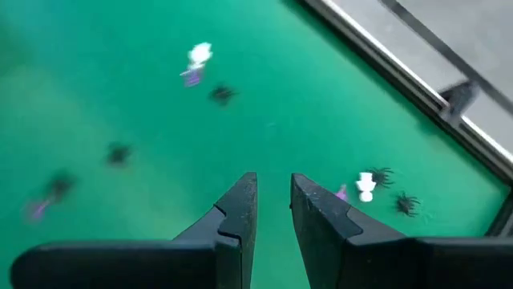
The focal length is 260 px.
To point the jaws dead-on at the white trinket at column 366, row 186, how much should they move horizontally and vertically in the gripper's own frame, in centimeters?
The gripper should go 12.7cm to the right and 10.9cm down.
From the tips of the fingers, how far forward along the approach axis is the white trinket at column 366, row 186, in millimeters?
That'd be 187mm.
